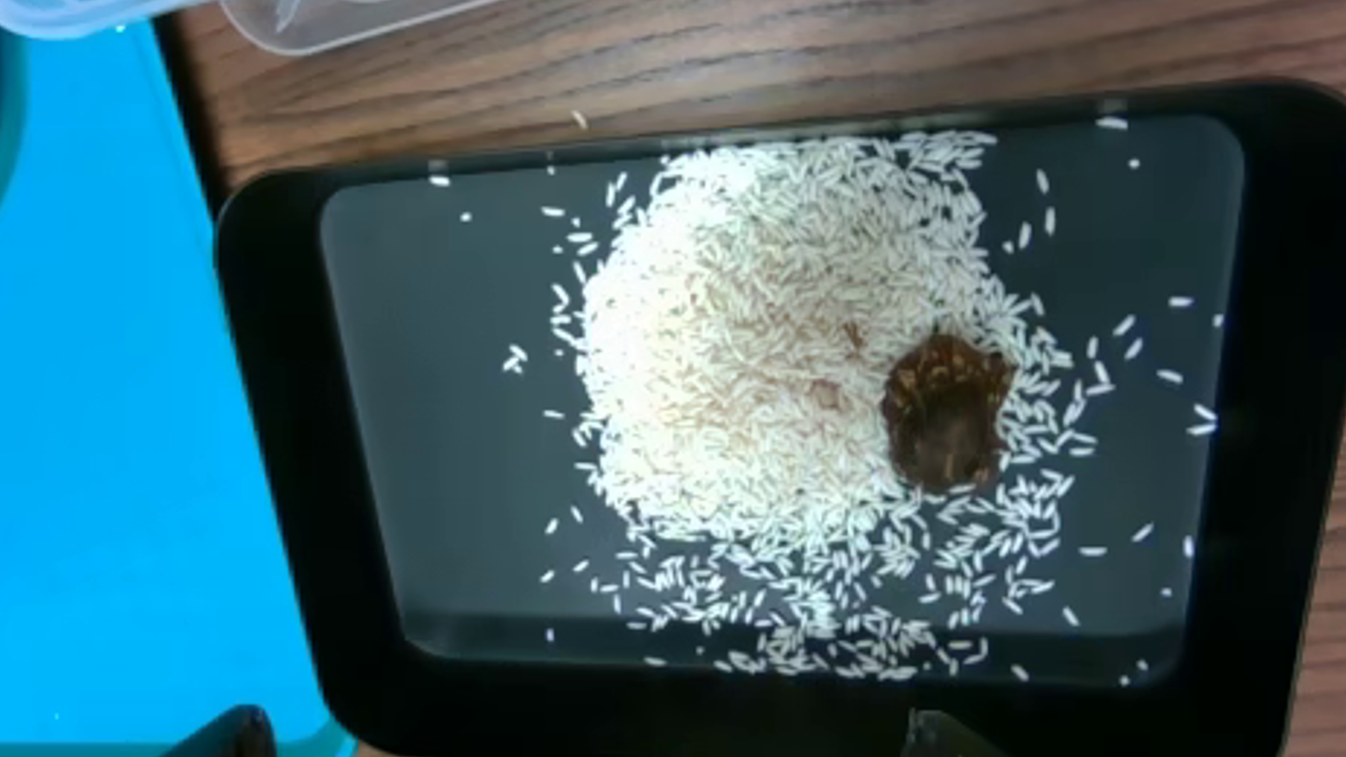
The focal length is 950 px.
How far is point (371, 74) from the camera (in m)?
0.265
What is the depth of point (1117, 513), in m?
0.263
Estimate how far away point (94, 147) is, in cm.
29.1
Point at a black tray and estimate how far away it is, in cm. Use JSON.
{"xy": [485, 668], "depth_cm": 33.0}
